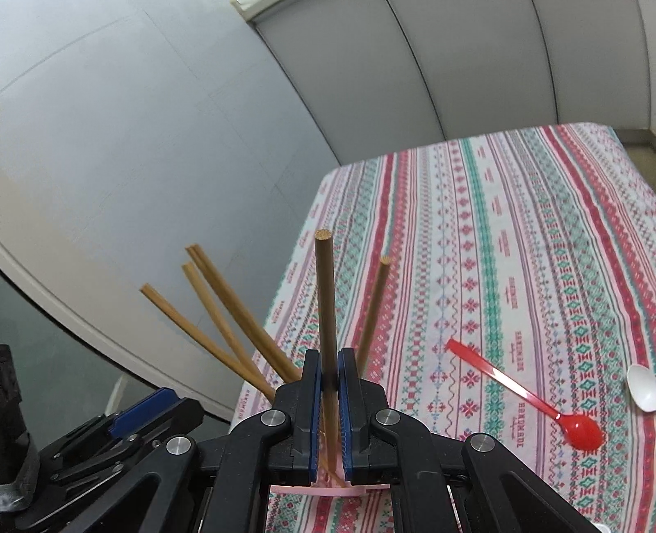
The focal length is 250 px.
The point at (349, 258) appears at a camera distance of 0.406 m.
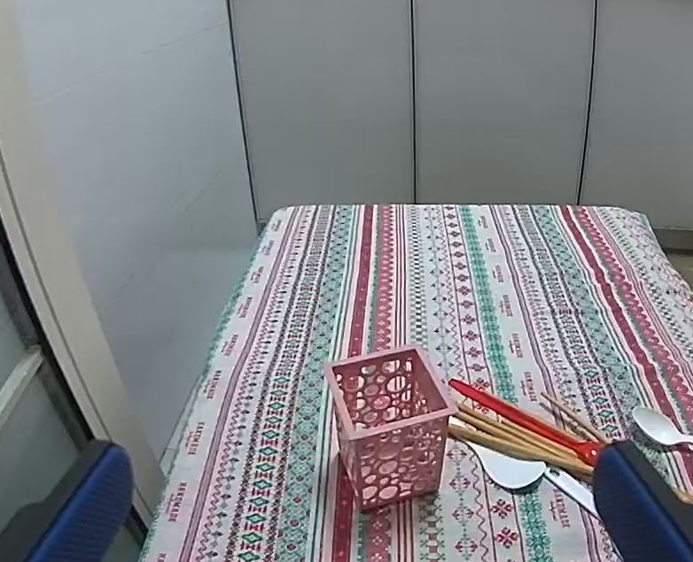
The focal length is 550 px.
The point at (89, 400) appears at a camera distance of 0.469 m.
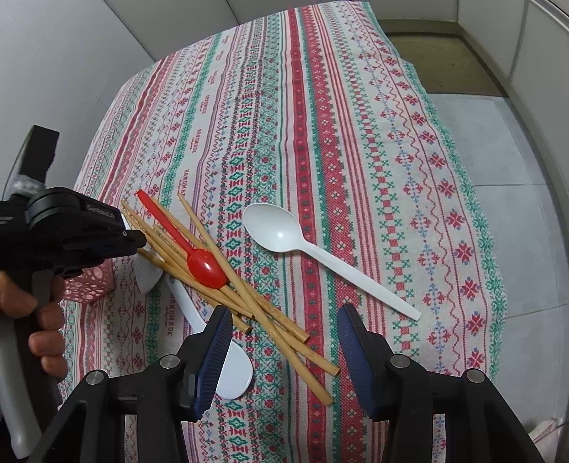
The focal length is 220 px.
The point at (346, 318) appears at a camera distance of 0.103 m.
